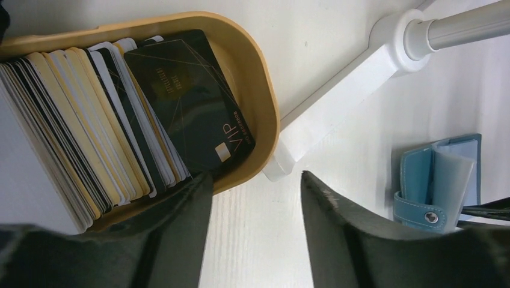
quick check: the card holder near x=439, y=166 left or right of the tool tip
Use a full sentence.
Horizontally, the card holder is offset from the gripper to the right.
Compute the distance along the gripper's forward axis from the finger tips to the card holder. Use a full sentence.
The axial distance from the jaws to the card holder is 7 centimetres.
